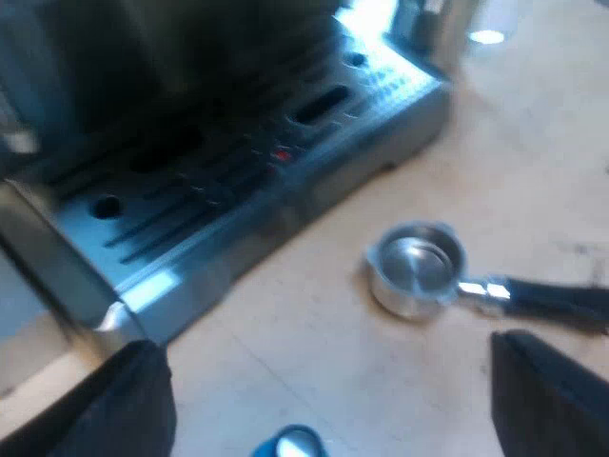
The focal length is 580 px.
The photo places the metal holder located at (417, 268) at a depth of 39.1 centimeters.
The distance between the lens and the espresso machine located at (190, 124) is 39.9 centimeters.
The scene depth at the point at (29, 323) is 31.2 centimeters.
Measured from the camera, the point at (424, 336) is 37.9 centimeters away.
